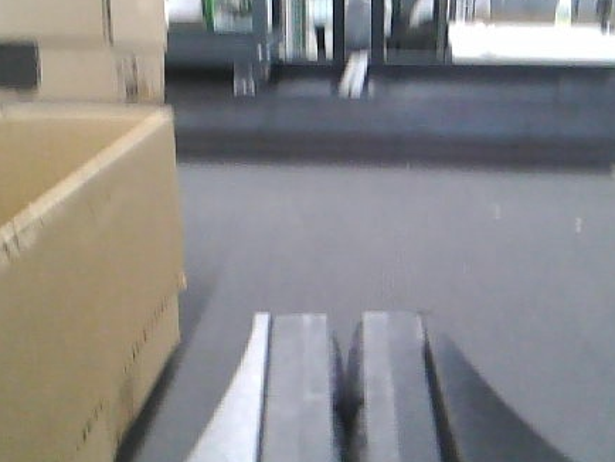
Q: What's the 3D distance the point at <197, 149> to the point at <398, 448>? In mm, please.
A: About 970 millimetres, straight-line.
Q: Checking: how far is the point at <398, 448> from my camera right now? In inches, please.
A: 3.3 inches, roughly.
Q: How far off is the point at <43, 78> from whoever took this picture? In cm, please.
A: About 104.5 centimetres from the camera.
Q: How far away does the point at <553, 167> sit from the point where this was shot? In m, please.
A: 0.987 metres or so.
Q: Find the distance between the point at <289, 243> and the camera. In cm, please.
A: About 78.0 centimetres.
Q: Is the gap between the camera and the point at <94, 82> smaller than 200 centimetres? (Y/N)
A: Y.
